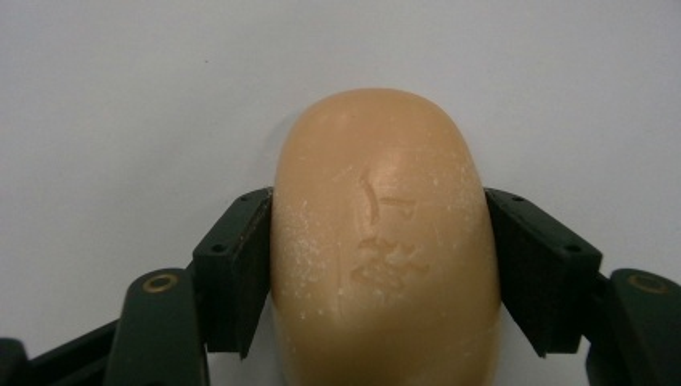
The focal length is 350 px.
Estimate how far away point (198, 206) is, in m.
0.110
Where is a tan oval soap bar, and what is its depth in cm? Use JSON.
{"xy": [386, 282], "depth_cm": 7.0}
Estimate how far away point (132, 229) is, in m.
0.108
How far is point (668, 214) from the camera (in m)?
0.109
